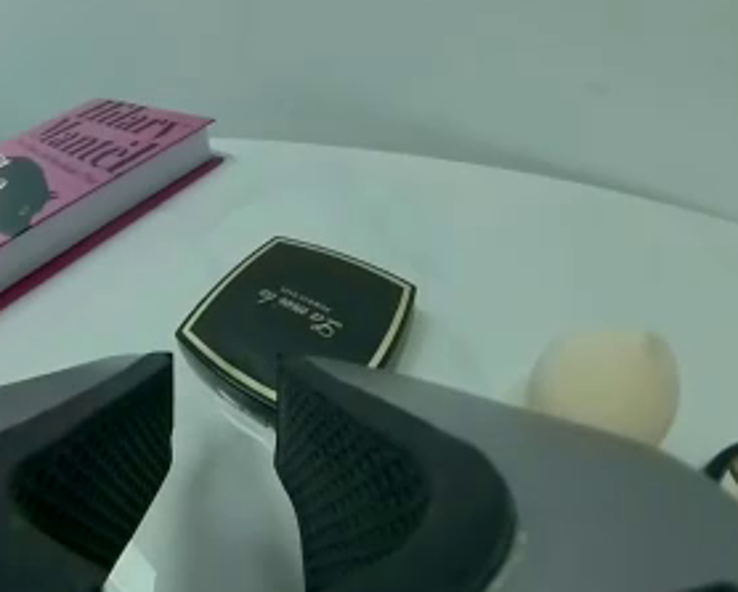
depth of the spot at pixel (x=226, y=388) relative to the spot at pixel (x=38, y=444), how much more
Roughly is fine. 0.08 m.
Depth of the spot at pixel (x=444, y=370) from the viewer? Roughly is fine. 0.15 m.
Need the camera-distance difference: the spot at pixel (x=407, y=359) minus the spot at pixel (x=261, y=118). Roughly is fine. -0.16 m.
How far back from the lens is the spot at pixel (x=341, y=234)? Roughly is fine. 0.20 m.
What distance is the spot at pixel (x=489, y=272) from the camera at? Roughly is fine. 0.19 m.
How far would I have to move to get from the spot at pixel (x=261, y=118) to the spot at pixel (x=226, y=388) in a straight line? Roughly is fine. 0.26 m.
